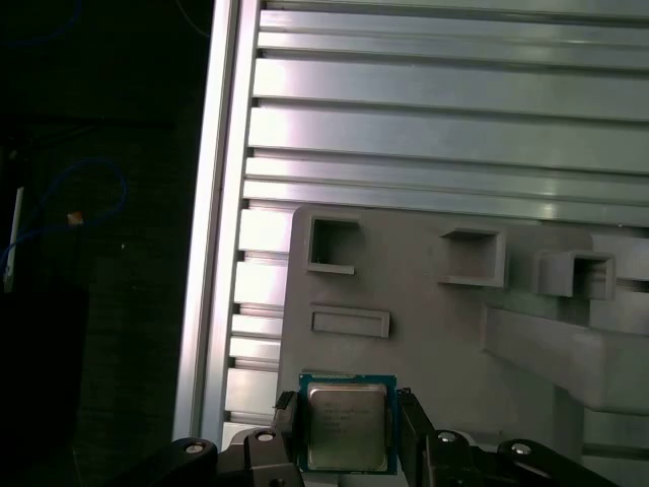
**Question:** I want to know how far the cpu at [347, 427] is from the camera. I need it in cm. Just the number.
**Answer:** 14.7

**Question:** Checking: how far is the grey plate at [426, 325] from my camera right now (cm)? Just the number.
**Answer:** 28.7

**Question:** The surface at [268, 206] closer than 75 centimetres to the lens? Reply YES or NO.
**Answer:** YES.

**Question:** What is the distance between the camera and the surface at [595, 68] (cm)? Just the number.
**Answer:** 30.1

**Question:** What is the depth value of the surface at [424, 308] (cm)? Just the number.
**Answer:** 28.8

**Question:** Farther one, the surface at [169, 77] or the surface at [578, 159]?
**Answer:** surface at [169, 77]

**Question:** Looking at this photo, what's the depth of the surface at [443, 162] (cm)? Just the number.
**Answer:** 30.2

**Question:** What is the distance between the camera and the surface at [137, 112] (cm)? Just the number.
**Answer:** 121.9

